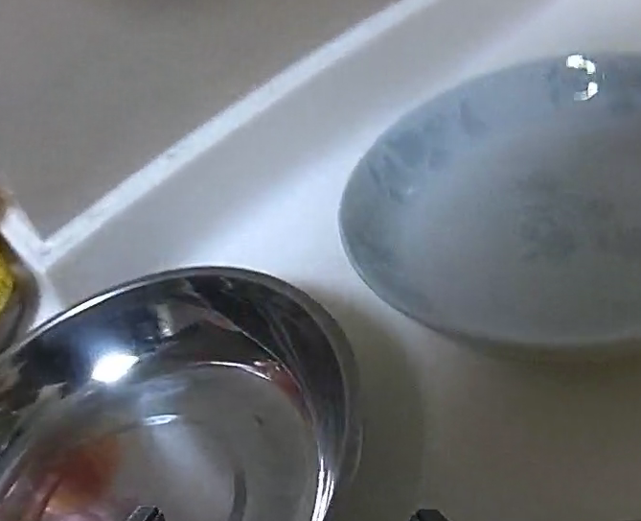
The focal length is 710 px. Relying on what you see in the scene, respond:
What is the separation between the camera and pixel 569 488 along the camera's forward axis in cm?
21.5

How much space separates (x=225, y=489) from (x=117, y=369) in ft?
0.275

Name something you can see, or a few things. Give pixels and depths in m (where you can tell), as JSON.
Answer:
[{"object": "steel bowl", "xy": [144, 429]}, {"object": "blue-patterned bowl", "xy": [575, 206], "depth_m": 0.292}]

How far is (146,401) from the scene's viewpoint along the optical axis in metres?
0.280

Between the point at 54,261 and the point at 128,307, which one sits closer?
the point at 128,307

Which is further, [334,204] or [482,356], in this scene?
[334,204]

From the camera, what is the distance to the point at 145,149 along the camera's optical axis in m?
0.356

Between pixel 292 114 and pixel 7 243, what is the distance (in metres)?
0.177

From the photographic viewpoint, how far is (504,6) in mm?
458

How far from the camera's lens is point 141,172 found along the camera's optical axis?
1.172 feet

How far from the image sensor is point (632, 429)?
8.78 inches

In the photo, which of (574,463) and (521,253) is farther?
(521,253)

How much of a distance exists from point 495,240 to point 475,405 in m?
0.074

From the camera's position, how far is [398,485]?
238mm

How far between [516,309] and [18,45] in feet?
0.792

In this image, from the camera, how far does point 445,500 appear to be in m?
0.228

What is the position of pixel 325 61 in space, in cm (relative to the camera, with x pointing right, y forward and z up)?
(0.4, 39.2, 11.0)

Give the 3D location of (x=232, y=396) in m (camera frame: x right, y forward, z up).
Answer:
(-0.032, 0.258, -0.049)
